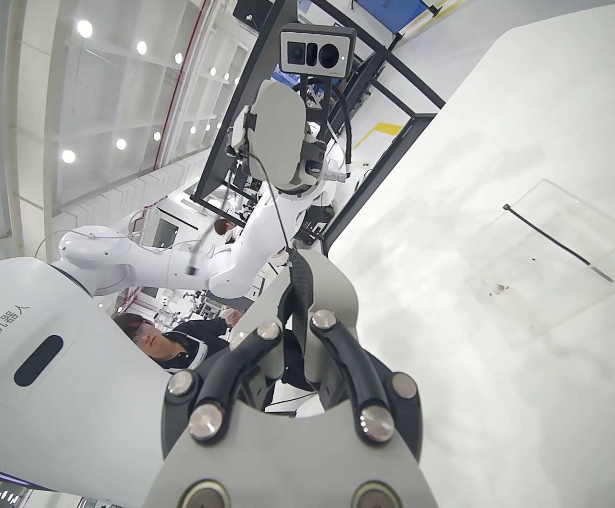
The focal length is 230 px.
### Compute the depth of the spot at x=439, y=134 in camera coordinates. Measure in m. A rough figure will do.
0.44 m.

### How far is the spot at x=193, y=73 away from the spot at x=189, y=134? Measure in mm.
1290 mm.

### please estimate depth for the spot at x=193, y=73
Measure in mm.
3756 mm.

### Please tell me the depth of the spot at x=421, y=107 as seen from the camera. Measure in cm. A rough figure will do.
180 cm.

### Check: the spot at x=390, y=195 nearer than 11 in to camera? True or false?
False.

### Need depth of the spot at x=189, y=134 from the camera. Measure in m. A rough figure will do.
4.80 m.

